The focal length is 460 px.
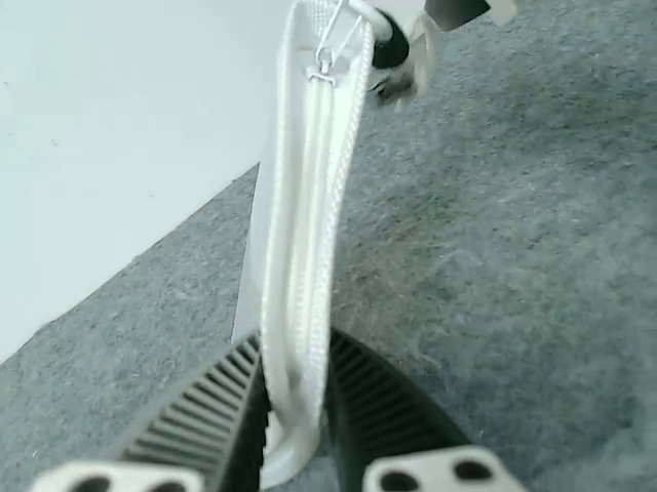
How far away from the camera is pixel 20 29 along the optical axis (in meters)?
0.332

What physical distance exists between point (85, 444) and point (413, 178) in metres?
0.264

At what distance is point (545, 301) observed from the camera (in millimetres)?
213

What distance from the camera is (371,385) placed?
10.0 cm

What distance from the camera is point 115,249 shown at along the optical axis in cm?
43.2

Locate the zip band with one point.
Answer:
[303,256]

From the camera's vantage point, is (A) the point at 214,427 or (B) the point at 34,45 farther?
(B) the point at 34,45

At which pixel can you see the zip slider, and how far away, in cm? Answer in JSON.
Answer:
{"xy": [324, 64], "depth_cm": 11.7}

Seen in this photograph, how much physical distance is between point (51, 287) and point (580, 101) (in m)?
0.443

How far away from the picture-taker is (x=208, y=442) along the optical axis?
0.279 ft

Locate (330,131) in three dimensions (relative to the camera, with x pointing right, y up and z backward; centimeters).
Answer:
(0.0, 3.0, -11.5)

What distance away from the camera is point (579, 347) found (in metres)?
0.196

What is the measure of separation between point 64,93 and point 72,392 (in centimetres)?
22.8

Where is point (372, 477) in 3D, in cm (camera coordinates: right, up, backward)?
(0.7, -3.5, -7.3)

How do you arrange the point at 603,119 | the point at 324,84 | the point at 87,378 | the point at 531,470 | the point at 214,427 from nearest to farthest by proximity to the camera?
the point at 214,427 → the point at 324,84 → the point at 531,470 → the point at 603,119 → the point at 87,378

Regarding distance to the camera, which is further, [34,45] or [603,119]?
[34,45]

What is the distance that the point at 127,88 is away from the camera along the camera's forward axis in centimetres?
38.9

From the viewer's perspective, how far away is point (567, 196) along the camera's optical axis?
9.43 inches

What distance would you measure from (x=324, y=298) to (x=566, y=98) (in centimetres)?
24.4
